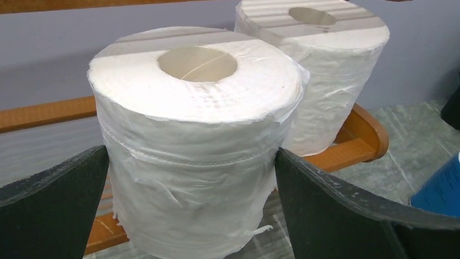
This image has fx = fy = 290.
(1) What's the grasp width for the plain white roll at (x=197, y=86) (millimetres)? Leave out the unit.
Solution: 82
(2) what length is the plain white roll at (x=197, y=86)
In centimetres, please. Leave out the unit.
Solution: 13.1
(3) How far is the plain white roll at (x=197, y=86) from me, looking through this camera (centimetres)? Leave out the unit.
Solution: 12.6
